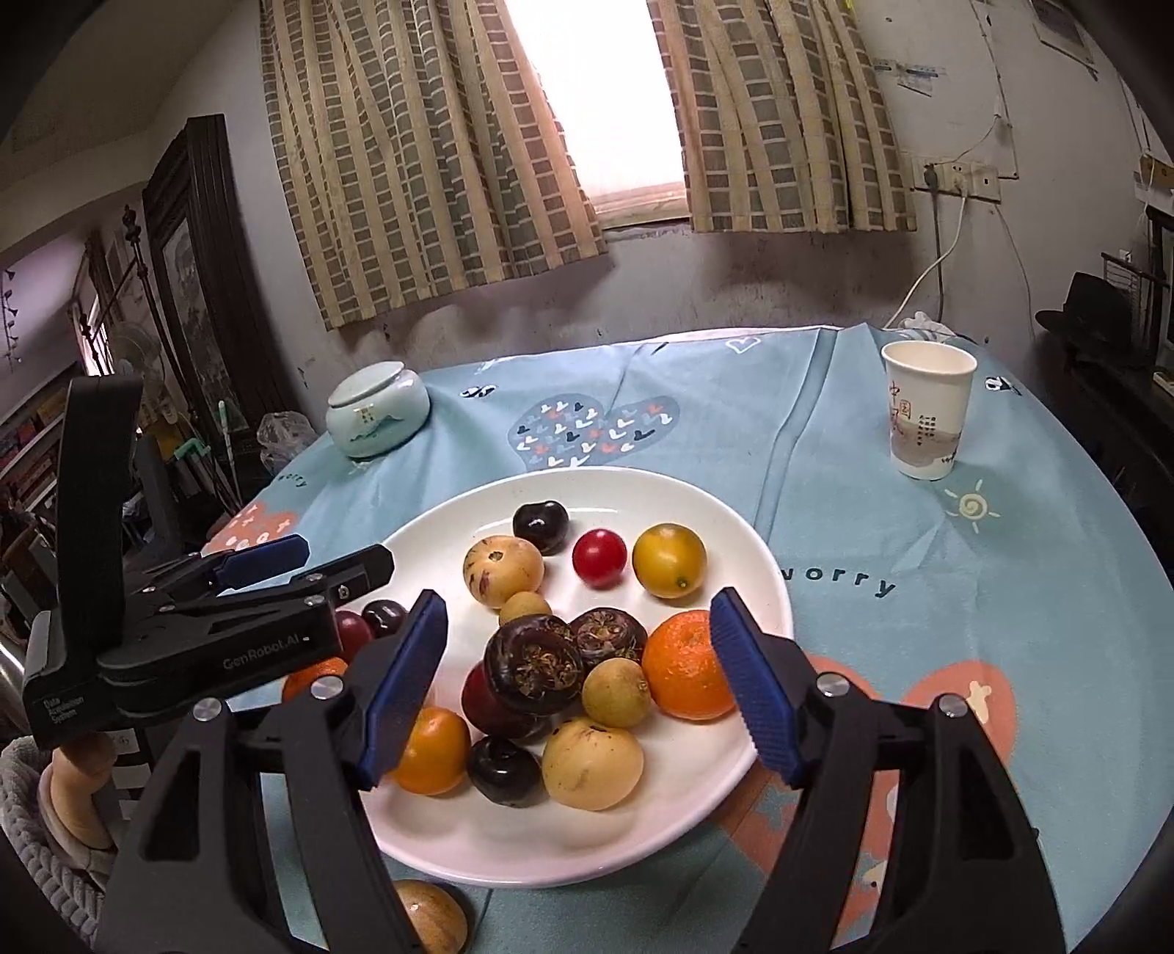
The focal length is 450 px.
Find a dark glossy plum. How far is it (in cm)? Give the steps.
Pixel: (544, 521)
Opposite edges: (519, 507), (565, 538)
Span in the image = sqrt((565 - 519)**2 + (538 - 507)**2) = 55 px
Physical span ~ 3.5 cm
Distance = focal length * physical span / span in the image = 450 * 3.5 / 55 = 28.6 cm
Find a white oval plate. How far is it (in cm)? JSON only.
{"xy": [458, 836], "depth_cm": 13.9}
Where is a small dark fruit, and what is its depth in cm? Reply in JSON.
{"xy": [503, 770], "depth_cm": 14.7}
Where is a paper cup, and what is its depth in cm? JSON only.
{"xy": [931, 376], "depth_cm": 21.0}
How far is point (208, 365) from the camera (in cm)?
124.5
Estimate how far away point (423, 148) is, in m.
0.777
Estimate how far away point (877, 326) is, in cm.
83.3
